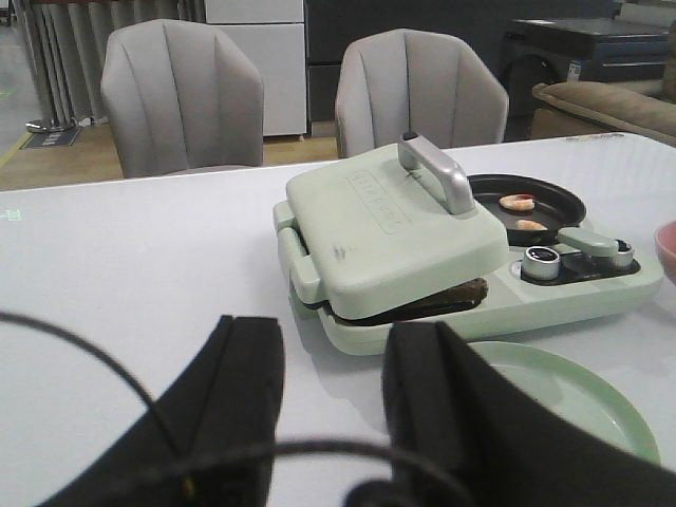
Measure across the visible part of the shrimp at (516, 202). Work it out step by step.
Actual span ≈ 4.0 cm
Opposite edges: (500, 202), (533, 202)
Apparent span = 533 - 500 = 33 px
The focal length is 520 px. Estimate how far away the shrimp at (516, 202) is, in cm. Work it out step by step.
Distance from the camera = focal length × actual span / apparent span = 520 × 4.0 / 33 = 63.0 cm
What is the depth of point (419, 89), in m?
1.457
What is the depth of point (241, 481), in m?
0.074
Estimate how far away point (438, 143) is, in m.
1.483
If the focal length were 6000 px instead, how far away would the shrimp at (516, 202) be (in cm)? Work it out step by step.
Distance from the camera = focal length × actual span / apparent span = 6000 × 4.0 / 33 = 727.3 cm
